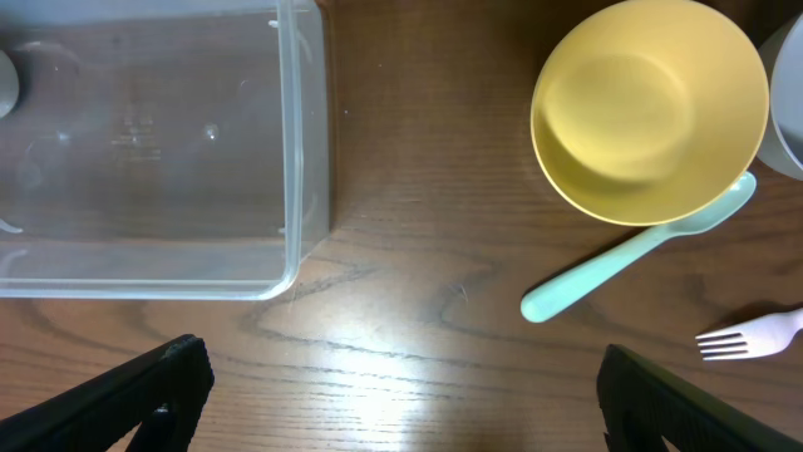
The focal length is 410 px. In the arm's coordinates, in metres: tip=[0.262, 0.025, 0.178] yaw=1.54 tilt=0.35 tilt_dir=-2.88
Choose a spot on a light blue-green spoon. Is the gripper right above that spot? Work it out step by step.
Light blue-green spoon: at (567, 288)
Spot straight below the gripper: (427, 248)
Offset right in the image: about 0.094 m
Offset up in the image: about -0.024 m
Image right, in the arm's axes = (cos(yaw), sin(yaw)) = (cos(1.54), sin(1.54)) = (0.031, 1.000)
Image up, in the arm's axes = (-sin(yaw), cos(yaw)) = (-1.000, 0.031)
Move = offset right * image right + offset up * image up = 0.094 * (0.031, 1.000) + (-0.024) * (-1.000, 0.031) = (0.027, 0.093) m
New position = tip + move = (0.262, 0.025) + (0.027, 0.093) = (0.289, 0.118) m
Length of the move = sqrt(0.027^2 + 0.093^2) = 0.097 m
Lined up (within 0.02 m)? 0.097 >= 0.02, so no
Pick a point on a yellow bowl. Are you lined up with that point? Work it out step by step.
Yellow bowl: at (650, 98)
Spot straight below the gripper: (427, 248)
Offset right in the image: about 0.139 m
Offset up in the image: about 0.099 m
Image right, in the arm's axes = (cos(yaw), sin(yaw)) = (cos(1.54), sin(1.54)) = (0.031, 1.000)
Image up, in the arm's axes = (-sin(yaw), cos(yaw)) = (-1.000, 0.031)
Move = offset right * image right + offset up * image up = 0.139 * (0.031, 1.000) + 0.099 * (-1.000, 0.031) = (-0.095, 0.142) m
New position = tip + move = (0.262, 0.025) + (-0.095, 0.142) = (0.167, 0.167) m
Length of the move = sqrt((-0.095)^2 + 0.142^2) = 0.171 m
Lined up (within 0.02 m)? 0.171 >= 0.02, so no
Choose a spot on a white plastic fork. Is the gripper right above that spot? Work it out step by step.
White plastic fork: at (757, 338)
Spot straight below the gripper: (427, 248)
Offset right in the image: about 0.212 m
Offset up in the image: about -0.053 m
Image right, in the arm's axes = (cos(yaw), sin(yaw)) = (cos(1.54), sin(1.54)) = (0.031, 1.000)
Image up, in the arm's axes = (-sin(yaw), cos(yaw)) = (-1.000, 0.031)
Move = offset right * image right + offset up * image up = 0.212 * (0.031, 1.000) + (-0.053) * (-1.000, 0.031) = (0.060, 0.210) m
New position = tip + move = (0.262, 0.025) + (0.060, 0.210) = (0.322, 0.235) m
Length of the move = sqrt(0.060^2 + 0.210^2) = 0.218 m
Lined up (within 0.02 m)? 0.218 >= 0.02, so no
